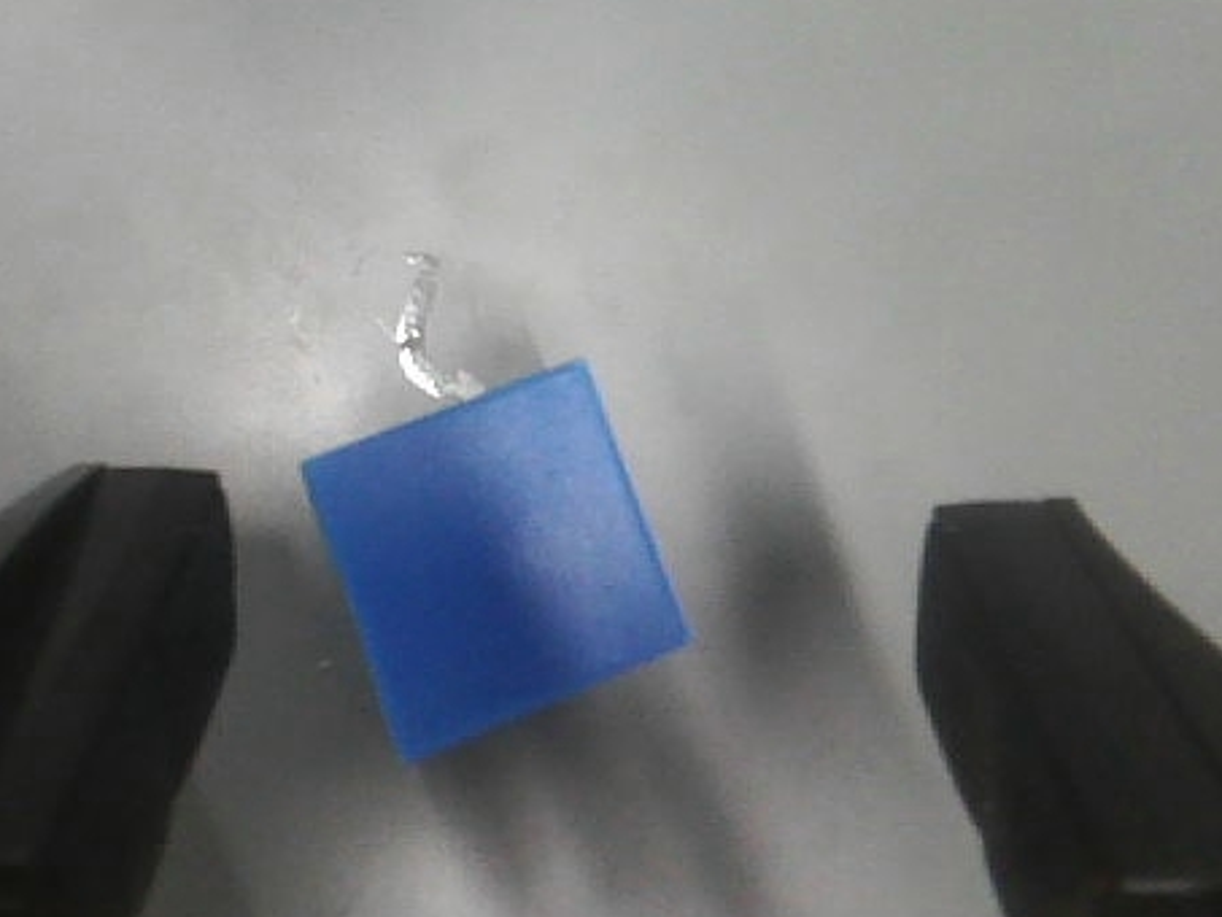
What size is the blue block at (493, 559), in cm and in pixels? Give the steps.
Actual span ≈ 3.5 cm
Endpoints: (437, 412), (548, 702)
Span in pixels = √((548 - 437)² + (702 - 412)²) = 311 px
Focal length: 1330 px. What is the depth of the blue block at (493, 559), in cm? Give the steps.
Distance = focal length · actual span / span in pixels = 1330 · 3.5 / 311 = 15.0 cm
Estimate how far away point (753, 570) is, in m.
0.191
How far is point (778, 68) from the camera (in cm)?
19.9
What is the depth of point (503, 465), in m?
0.153
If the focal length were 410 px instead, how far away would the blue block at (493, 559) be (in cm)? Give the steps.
Distance = focal length · actual span / span in pixels = 410 · 3.5 / 311 = 4.6 cm
